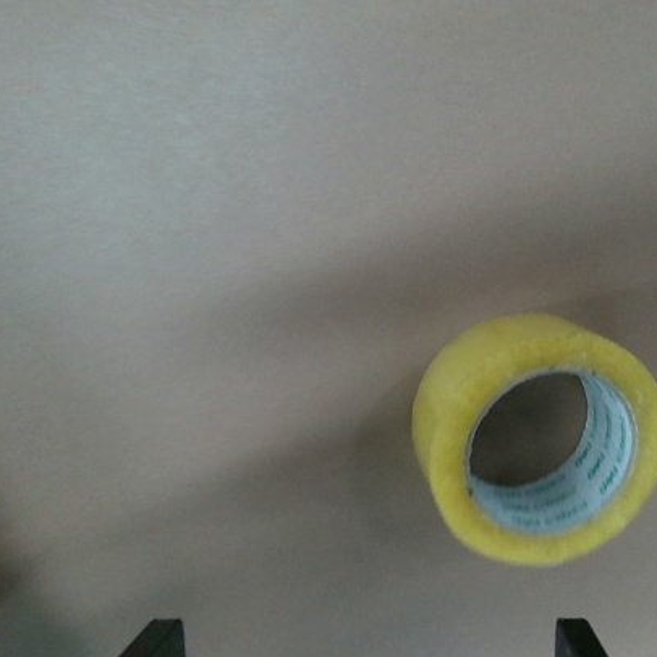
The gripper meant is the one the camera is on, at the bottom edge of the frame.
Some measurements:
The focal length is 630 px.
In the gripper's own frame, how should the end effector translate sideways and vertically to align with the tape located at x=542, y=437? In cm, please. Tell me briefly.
You'd move 7.8 cm right and 2.6 cm up.
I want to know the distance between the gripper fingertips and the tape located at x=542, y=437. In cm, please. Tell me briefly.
Distance is 18.2 cm.
